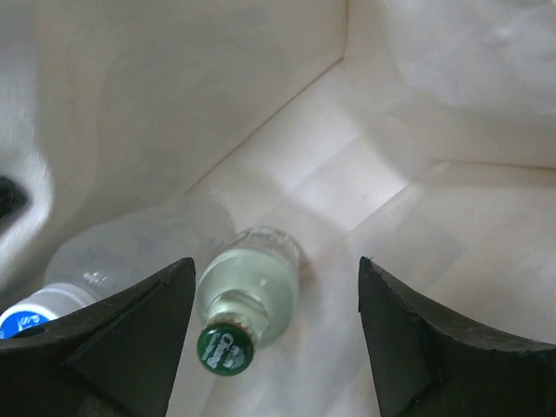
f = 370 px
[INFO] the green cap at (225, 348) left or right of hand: left
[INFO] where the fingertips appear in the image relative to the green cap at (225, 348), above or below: above
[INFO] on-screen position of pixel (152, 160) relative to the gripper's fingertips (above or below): above
